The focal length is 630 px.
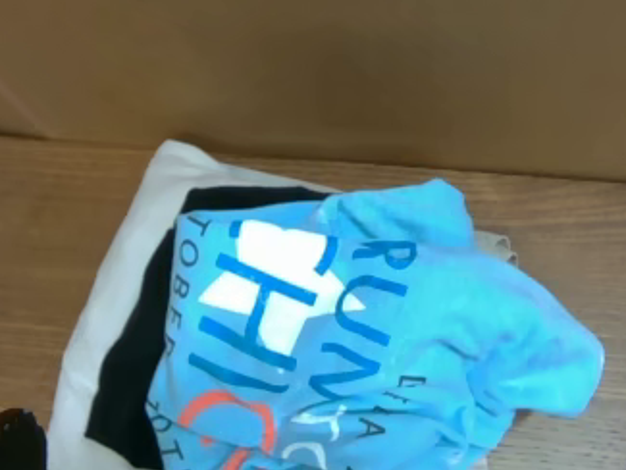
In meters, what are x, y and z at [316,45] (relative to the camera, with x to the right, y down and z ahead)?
(0.003, -0.114, 0.373)

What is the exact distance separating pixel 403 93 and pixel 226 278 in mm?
175

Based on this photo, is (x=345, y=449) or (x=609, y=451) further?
(x=609, y=451)

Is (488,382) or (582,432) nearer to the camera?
(488,382)

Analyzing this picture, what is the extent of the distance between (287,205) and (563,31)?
7.06 inches

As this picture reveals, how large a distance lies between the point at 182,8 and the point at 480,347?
250 millimetres

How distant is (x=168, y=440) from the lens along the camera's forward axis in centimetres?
34.6

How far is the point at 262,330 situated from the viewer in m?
0.324

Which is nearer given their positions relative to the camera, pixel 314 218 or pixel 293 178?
pixel 314 218

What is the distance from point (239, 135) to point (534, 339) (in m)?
0.273

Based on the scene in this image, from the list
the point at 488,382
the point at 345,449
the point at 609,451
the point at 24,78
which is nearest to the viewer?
the point at 345,449

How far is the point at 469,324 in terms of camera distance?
0.315 m

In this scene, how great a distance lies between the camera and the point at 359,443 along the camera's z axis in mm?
317

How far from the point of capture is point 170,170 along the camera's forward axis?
1.516ft

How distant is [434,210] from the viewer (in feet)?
1.203

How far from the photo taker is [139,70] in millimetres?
424

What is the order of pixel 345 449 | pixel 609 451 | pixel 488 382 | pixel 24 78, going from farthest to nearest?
pixel 24 78 → pixel 609 451 → pixel 488 382 → pixel 345 449

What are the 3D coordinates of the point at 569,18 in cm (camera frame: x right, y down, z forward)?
(13.7, -11.6, 32.5)

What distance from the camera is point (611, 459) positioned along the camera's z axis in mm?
402

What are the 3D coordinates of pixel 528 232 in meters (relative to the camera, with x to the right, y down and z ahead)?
(0.164, -0.002, 0.468)

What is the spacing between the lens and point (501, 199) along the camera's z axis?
18.92 inches

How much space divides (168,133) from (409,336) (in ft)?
0.938

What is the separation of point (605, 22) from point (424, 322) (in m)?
0.187
